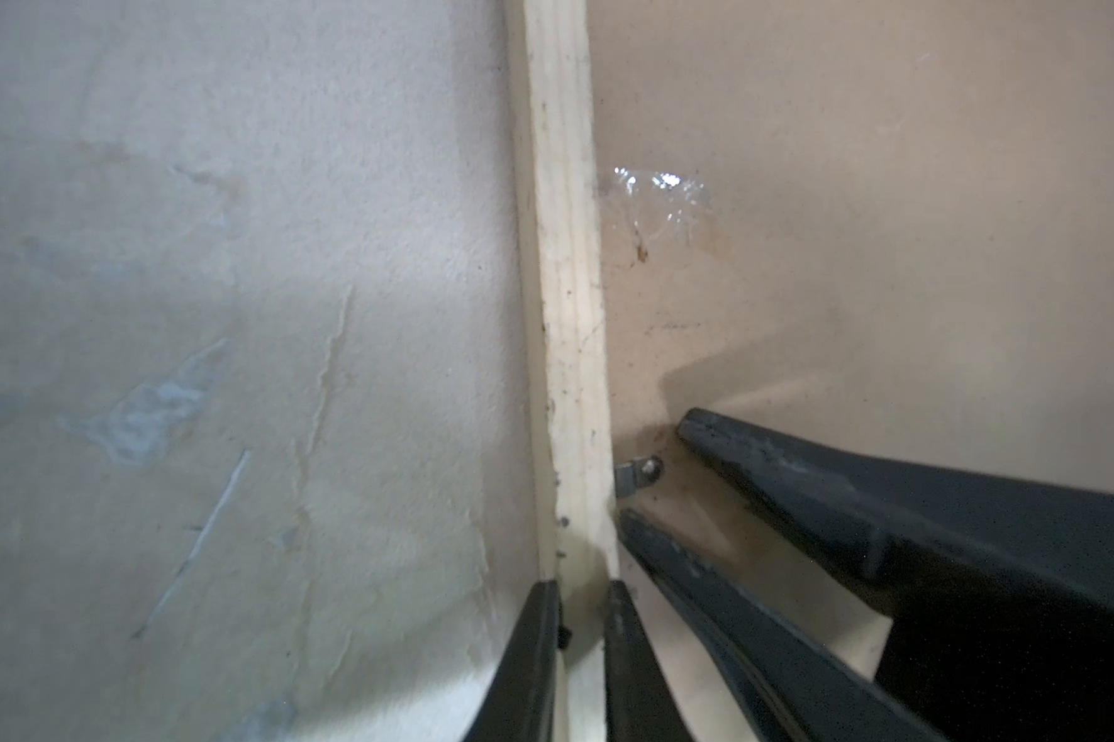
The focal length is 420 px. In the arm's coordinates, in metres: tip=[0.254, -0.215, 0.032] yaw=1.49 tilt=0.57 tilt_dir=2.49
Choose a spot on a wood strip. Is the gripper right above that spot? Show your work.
Wood strip: pixel (567, 473)
Going straight down, the gripper lands at: (577, 608)
Offset right in the image ≈ -0.002 m
Offset up in the image ≈ 0.029 m
Image right, in the arm's axes = (cos(yaw), sin(yaw)) = (cos(1.49), sin(1.49)) = (0.081, 0.997)
Image up, in the arm's axes = (-sin(yaw), cos(yaw)) = (-0.997, 0.081)
Move = offset right · image right + offset up · image up = -0.002 · (0.081, 0.997) + 0.029 · (-0.997, 0.081) = (-0.029, 0.000) m
Target = tip + move = (0.254, -0.215) + (-0.029, 0.000) = (0.225, -0.215) m
Length of the move = √((-0.029)² + 0.000²) = 0.029 m
Lined up (within 0.02 m)? 0.029 ≥ 0.02, so no
